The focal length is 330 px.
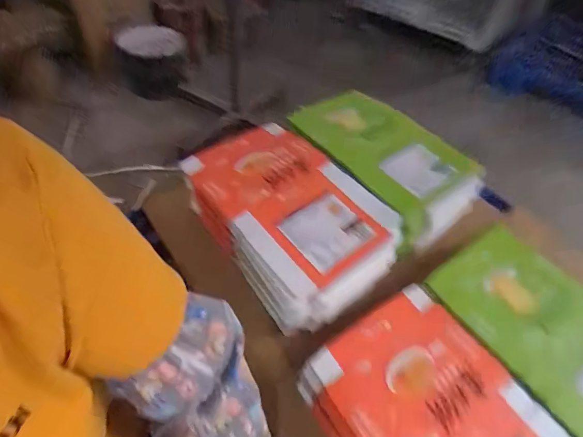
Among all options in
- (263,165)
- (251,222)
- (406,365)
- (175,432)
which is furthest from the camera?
(263,165)

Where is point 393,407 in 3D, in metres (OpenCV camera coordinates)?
(0.173, 0.321, 0.558)

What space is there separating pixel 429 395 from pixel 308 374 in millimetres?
209

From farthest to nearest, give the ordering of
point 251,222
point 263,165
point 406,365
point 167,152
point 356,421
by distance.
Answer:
point 167,152 → point 263,165 → point 251,222 → point 406,365 → point 356,421

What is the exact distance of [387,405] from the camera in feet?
1.83

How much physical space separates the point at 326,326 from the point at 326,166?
37.3 centimetres

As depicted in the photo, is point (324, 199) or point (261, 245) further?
point (324, 199)

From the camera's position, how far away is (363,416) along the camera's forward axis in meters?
0.55

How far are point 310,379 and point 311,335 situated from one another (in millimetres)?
128

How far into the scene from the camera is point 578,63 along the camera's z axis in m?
1.11

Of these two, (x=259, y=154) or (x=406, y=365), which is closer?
(x=406, y=365)

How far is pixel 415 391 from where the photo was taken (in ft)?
1.87

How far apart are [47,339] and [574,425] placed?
832mm

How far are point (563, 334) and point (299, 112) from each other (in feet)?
3.07

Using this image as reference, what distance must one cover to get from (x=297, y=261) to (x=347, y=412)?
0.889ft

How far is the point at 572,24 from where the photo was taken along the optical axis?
3.200 feet

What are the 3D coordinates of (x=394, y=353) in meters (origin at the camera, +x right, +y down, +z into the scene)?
(0.190, 0.249, 0.611)

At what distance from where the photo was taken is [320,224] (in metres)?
0.71

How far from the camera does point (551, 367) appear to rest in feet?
2.08

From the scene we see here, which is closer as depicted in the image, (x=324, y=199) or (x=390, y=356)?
(x=390, y=356)

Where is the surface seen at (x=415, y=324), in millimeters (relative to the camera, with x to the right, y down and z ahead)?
(241, 206, 640)

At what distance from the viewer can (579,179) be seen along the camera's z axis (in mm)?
1439

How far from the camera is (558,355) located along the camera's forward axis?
24.93 inches
